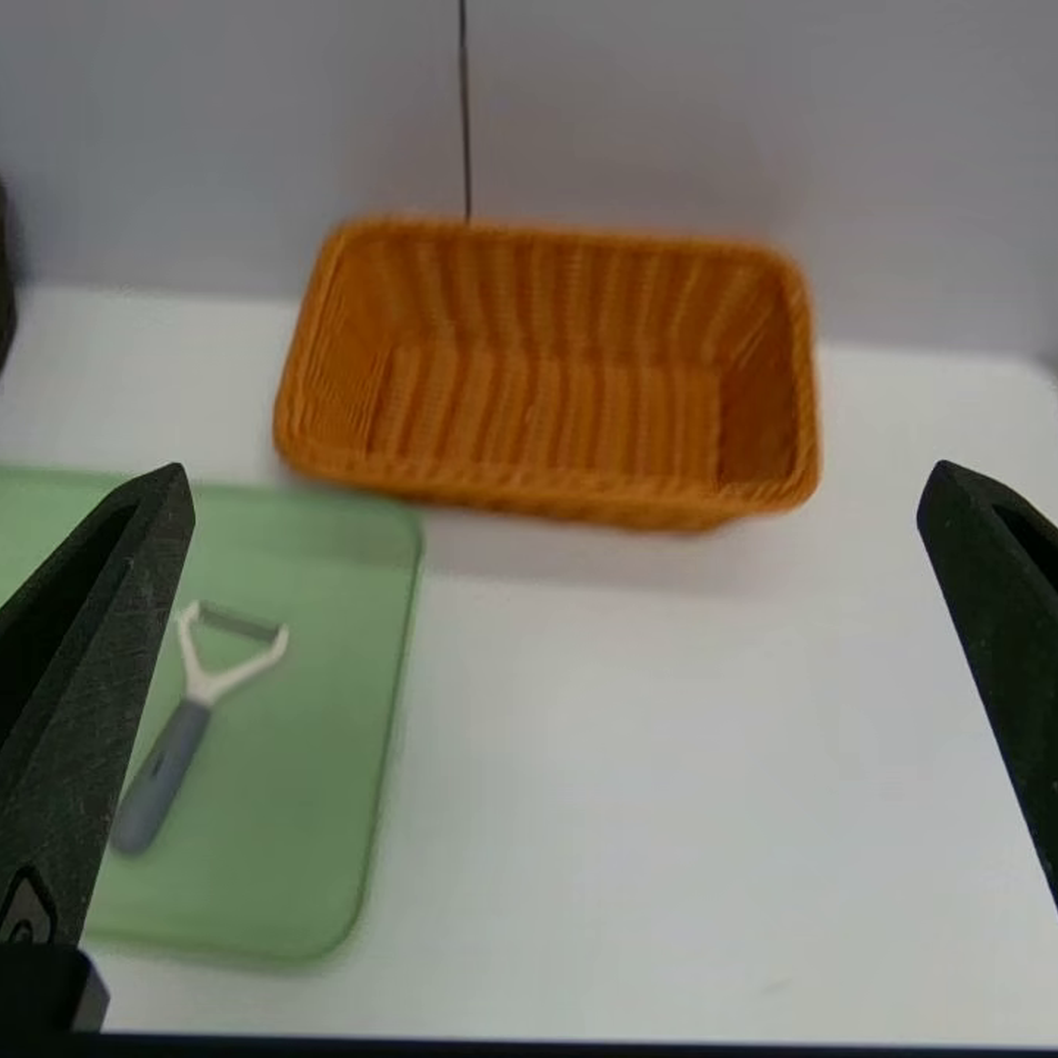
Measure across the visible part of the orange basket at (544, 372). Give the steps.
Physical size ≈ 29.0 cm
Opposite edges: (290, 354), (814, 396)
Apparent size = √((814 − 290)² + (396 − 354)²) = 526 px
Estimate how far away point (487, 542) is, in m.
0.579
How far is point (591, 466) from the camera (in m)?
0.591
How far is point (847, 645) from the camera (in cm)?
54.1
